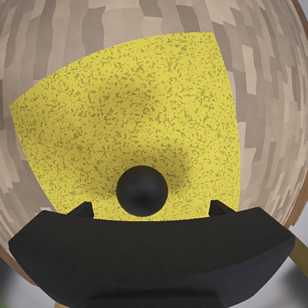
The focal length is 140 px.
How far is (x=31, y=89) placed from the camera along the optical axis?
0.116 meters

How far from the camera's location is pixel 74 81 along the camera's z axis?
0.415 feet

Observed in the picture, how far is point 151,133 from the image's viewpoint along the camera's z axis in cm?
15.9

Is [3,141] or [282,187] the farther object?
[282,187]

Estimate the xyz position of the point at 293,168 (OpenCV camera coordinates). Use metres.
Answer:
(0.377, 0.039, 0.242)

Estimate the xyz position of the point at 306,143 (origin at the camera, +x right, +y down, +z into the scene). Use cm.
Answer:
(44.7, -3.0, 23.1)

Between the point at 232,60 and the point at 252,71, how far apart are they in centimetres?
4.4

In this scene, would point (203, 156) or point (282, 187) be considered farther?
point (282, 187)

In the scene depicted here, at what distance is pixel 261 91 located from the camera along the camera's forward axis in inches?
6.46

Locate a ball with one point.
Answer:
(142, 191)

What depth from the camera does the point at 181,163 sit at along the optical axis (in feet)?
0.582

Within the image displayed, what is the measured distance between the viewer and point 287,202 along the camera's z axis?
0.289 metres

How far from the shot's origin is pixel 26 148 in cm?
13.7

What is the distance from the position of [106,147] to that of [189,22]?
0.649 feet

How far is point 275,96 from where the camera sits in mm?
171

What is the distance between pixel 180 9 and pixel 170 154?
8.02 inches

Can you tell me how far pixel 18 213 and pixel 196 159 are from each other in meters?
0.342
